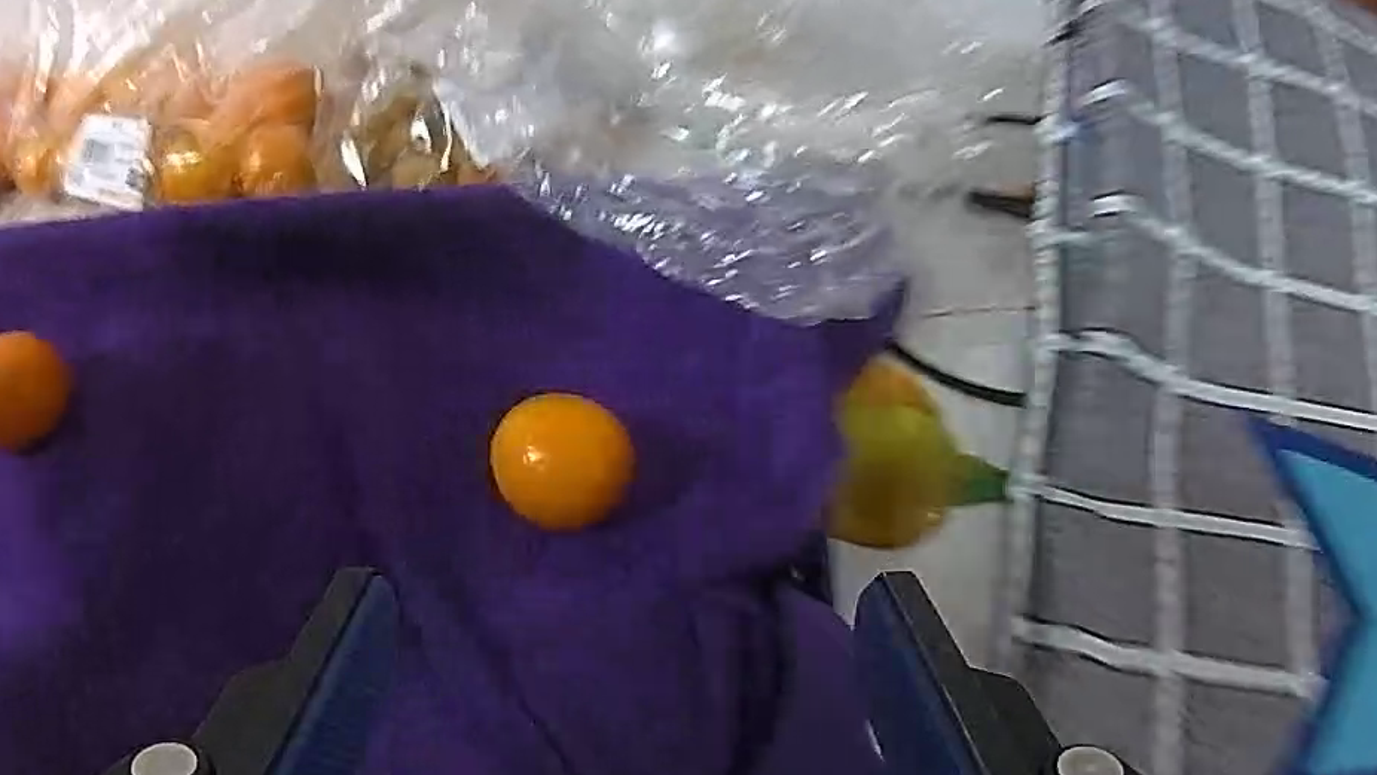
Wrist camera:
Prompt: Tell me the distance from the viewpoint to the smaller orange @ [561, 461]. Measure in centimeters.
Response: Approximately 22 cm.

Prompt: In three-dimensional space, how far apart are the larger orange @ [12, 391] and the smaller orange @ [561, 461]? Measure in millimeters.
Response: Estimated: 184 mm.

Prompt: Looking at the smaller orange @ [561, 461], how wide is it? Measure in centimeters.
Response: Approximately 4 cm.

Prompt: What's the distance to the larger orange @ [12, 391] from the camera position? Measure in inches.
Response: Close to 10 in.

